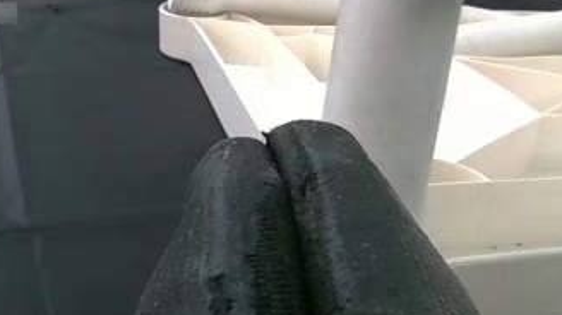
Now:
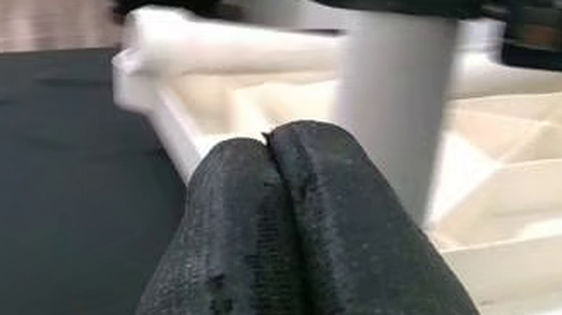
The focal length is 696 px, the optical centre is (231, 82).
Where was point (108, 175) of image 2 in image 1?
[173, 84]
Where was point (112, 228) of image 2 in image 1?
[179, 134]
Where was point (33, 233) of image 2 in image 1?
[101, 134]
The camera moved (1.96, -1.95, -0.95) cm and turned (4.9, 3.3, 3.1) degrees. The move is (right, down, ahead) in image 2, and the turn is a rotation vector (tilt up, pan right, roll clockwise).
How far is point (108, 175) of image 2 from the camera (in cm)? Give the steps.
In image 1: (173, 84)
Lens distortion: small
Without the rotation = (173, 84) rotated by (-4.9, -3.3, -3.1) degrees = (134, 148)
Parallax in y = 148 - 175 = -27 px
Pixels from centre = 148 - 82 = 66 px
Depth = (focal length · move down - pixels from centre · move ahead) / parallax = (696 · (-1.95) - 66 · (-0.95)) / (-27) = (-1357.2 - (-62.7)) / (-27) = -1294.5 / (-27) = 47.9 cm
